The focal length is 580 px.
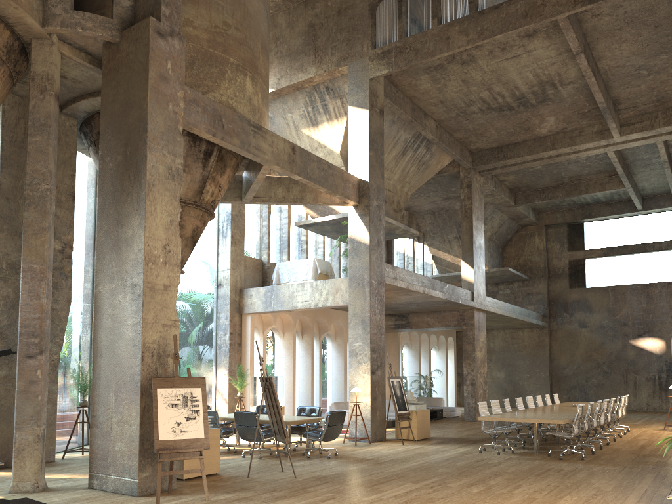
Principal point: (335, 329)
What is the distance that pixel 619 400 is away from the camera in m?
25.7

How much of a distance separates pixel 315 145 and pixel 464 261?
6.85 m

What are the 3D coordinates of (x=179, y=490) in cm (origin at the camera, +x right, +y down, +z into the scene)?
(-213, 219, 785)

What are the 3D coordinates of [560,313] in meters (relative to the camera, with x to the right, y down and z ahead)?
(10.65, -0.79, 27.32)

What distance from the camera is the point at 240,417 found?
10.9 m

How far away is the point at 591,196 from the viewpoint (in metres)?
25.2

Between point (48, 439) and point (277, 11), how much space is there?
1258 centimetres

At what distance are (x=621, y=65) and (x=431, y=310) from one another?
909 centimetres

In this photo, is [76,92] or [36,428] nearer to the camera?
[36,428]

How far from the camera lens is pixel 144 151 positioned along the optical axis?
779cm

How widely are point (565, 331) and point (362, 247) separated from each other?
16833mm

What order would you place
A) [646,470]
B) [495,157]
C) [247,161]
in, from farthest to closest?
[495,157] > [247,161] > [646,470]

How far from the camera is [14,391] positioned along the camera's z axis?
32.6 ft

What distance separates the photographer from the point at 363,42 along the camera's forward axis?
14.3 metres

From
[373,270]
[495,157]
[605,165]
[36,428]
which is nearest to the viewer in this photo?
[36,428]

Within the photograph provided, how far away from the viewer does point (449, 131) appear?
1849cm

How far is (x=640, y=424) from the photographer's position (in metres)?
18.5

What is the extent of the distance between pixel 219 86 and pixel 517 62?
810 centimetres

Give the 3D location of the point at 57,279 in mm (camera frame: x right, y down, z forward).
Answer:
(-4987, -897, 10324)

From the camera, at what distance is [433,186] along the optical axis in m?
22.1

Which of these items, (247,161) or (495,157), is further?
(495,157)

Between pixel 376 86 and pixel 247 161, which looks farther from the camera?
pixel 376 86

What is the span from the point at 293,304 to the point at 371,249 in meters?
2.88
